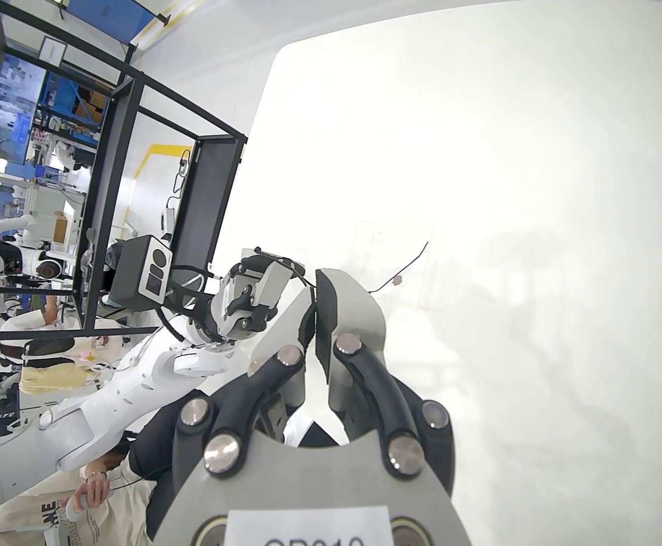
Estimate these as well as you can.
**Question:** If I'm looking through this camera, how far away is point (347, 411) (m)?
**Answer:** 0.083

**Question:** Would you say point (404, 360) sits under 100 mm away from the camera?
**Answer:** no

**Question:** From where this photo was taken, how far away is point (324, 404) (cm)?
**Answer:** 36.0

